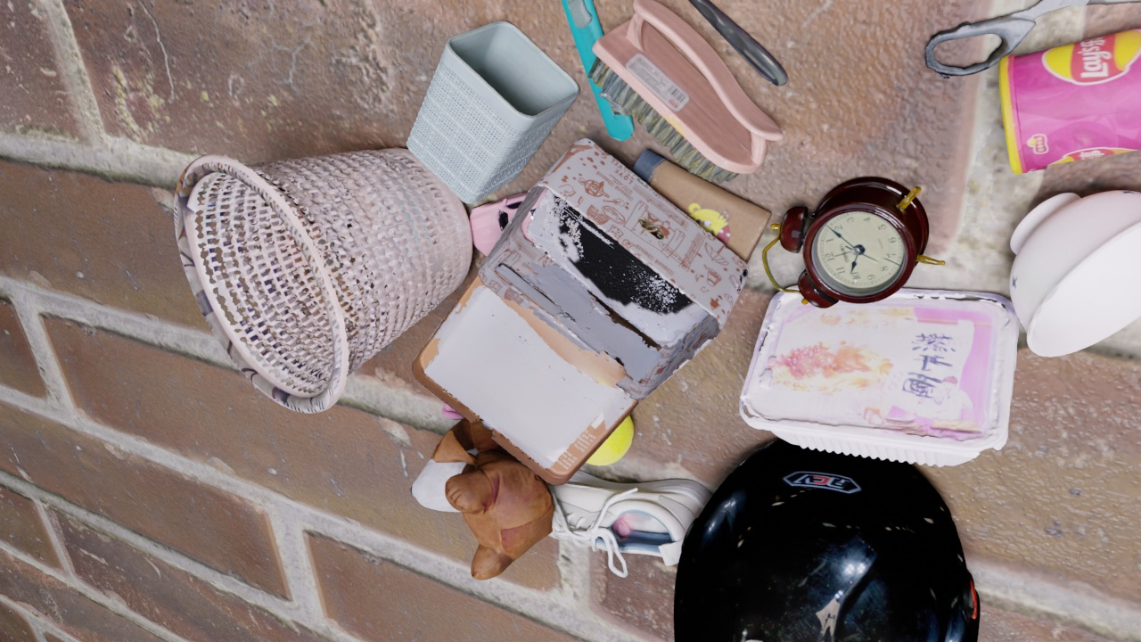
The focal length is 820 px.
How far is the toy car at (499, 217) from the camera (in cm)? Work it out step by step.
Endpoints: (525, 193), (483, 255)
True size ≈ 6.8 cm
Apparent size = sqrt((525 - 483)^2 + (255 - 193)^2) = 75 px
Distance = focal length * true size / apparent size = 820 * 6.8 / 75 = 74.3 cm
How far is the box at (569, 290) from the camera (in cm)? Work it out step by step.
Endpoints: (685, 170), (499, 445)
True size ≈ 27.6 cm
Apparent size = sqrt((685 - 499)^2 + (445 - 170)^2) = 332 px
Distance = focal length * true size / apparent size = 820 * 27.6 / 332 = 68.2 cm
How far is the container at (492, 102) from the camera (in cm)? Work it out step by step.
Endpoints: (538, 48), (427, 168)
True size ≈ 13.5 cm
Apparent size = sqrt((538 - 427)^2 + (168 - 48)^2) = 163 px
Distance = focal length * true size / apparent size = 820 * 13.5 / 163 = 67.9 cm
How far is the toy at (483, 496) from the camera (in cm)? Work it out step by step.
Endpoints: (454, 413), (551, 532)
True size ≈ 15.3 cm
Apparent size = sqrt((551 - 454)^2 + (532 - 413)^2) = 154 px
Distance = focal length * true size / apparent size = 820 * 15.3 / 154 = 81.5 cm
